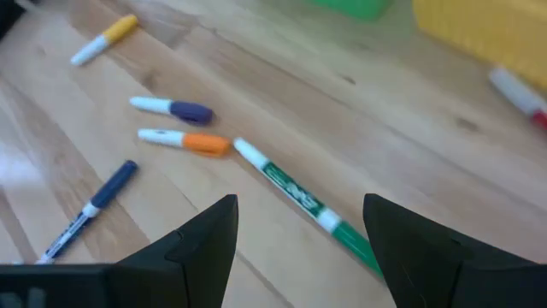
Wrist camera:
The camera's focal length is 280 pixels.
If I crop a thin strip at a time from the right side, which of the orange-capped marker at <185, 140> or the green marker at <304, 201> stays in the picture longer? -> the orange-capped marker
If a strip of tape covers one side edge of the picture far enough to hide the green marker at <304, 201> but not the orange-capped marker at <185, 140>, which edge is it on: left or right? -> right
